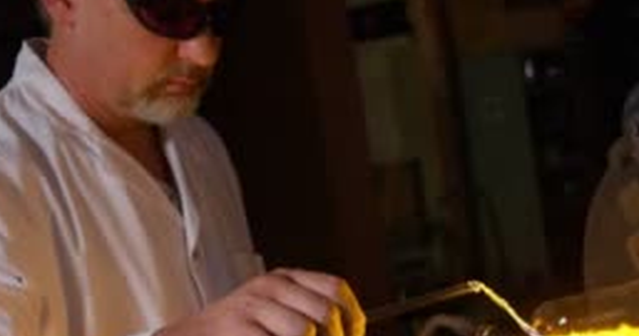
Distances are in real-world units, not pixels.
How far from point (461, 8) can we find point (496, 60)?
0.45 meters

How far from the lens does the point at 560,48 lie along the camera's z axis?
354 centimetres

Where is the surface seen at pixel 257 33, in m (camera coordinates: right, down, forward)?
(-0.11, -0.25, 2.46)

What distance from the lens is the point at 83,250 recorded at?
143 centimetres

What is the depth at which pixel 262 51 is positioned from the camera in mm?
2459

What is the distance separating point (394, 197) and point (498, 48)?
1.05 metres

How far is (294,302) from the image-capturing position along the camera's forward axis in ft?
3.24

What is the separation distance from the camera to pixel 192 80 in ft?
4.89

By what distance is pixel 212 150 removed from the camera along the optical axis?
1.76 metres

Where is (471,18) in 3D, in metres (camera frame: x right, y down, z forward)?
(0.43, -0.43, 3.88)

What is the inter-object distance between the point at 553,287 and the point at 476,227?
11.8 inches

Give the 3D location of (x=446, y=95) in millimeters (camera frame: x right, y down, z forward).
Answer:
(335, -191, 3571)

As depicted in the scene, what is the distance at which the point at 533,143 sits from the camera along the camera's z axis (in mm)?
3569

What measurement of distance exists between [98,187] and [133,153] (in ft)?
0.44

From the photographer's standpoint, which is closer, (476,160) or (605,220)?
(605,220)

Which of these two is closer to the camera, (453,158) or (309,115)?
(309,115)

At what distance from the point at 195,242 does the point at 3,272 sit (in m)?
0.33

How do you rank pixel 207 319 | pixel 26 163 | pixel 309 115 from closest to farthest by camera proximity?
1. pixel 207 319
2. pixel 26 163
3. pixel 309 115

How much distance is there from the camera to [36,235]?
137 cm

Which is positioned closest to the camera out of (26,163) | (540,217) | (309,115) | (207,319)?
(207,319)

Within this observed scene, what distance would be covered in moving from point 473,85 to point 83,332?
7.34ft

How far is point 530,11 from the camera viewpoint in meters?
3.87

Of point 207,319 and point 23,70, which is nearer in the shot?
point 207,319
